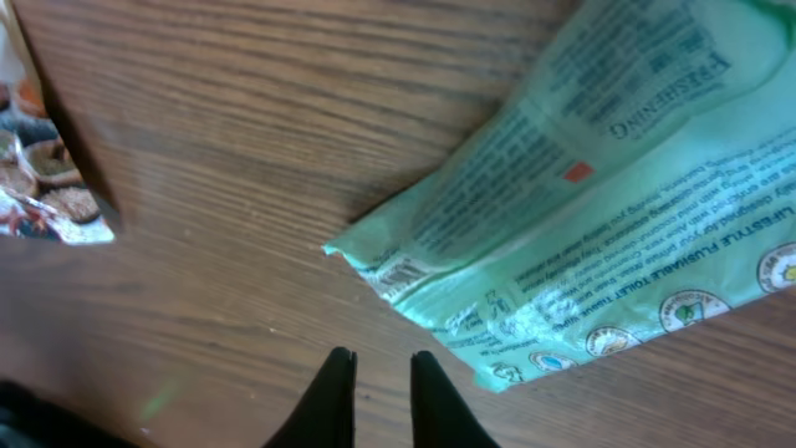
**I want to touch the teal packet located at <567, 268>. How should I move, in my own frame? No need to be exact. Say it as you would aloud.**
right: four centimetres / up: two centimetres / forward: one centimetre

